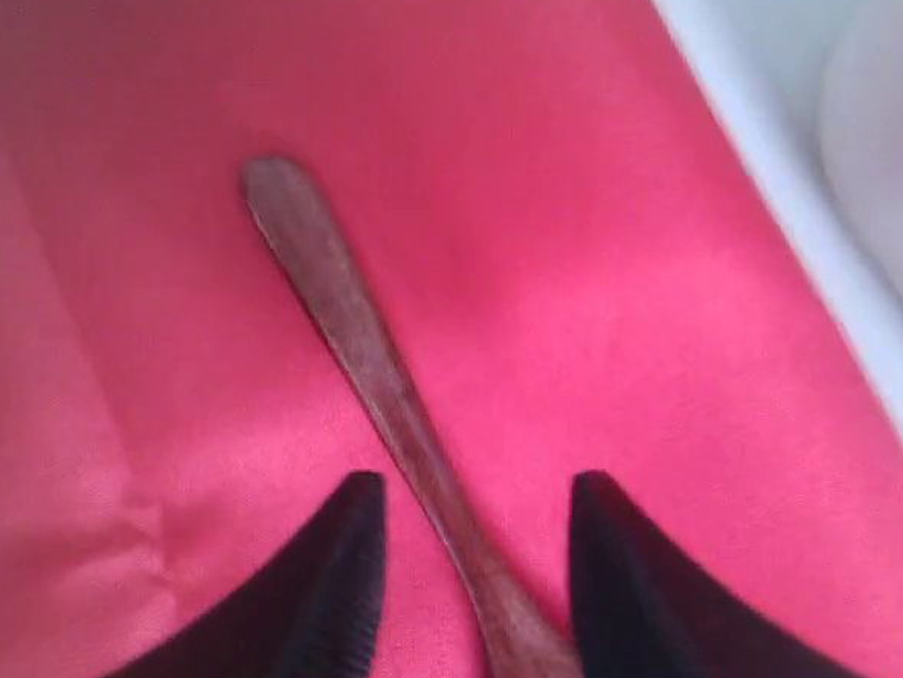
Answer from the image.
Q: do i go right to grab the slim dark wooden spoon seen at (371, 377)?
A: no
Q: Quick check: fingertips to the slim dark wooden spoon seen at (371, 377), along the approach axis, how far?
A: 3.6 cm
